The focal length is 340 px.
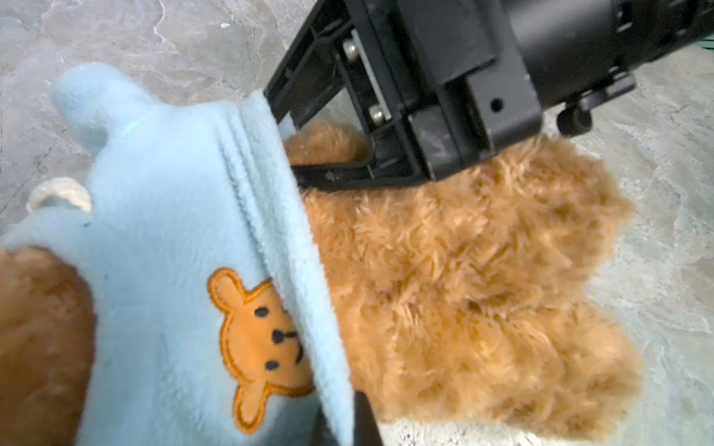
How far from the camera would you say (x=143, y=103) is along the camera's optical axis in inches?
4.89

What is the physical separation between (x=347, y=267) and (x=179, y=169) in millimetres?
66

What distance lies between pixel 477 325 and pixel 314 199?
7.3 centimetres

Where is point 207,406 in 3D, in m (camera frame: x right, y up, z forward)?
(-0.041, -0.046, 0.093)

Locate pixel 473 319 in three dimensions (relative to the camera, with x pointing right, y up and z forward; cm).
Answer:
(4.1, -3.2, 12.5)

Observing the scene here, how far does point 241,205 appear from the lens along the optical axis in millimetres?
107

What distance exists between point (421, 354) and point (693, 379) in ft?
0.607

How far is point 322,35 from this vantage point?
0.114 meters

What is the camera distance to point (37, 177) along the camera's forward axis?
8.18 inches

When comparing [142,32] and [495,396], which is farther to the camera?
[142,32]

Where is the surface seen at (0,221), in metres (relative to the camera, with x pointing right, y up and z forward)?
(-0.209, 0.001, 0.191)

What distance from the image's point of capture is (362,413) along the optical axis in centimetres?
8.4

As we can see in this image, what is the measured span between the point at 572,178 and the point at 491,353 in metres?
0.066

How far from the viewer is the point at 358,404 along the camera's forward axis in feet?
0.283

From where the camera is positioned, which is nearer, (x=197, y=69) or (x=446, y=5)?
(x=446, y=5)

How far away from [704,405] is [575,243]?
15.3 centimetres

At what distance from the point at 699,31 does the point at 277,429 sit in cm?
16.4

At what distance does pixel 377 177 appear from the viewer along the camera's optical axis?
0.378 feet

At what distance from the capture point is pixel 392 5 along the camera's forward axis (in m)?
0.102

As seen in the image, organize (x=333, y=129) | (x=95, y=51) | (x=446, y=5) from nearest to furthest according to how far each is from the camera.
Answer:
(x=446, y=5) → (x=333, y=129) → (x=95, y=51)

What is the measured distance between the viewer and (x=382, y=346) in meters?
0.120

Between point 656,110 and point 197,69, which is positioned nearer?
point 197,69

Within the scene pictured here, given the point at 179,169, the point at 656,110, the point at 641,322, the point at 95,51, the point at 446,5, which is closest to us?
the point at 446,5
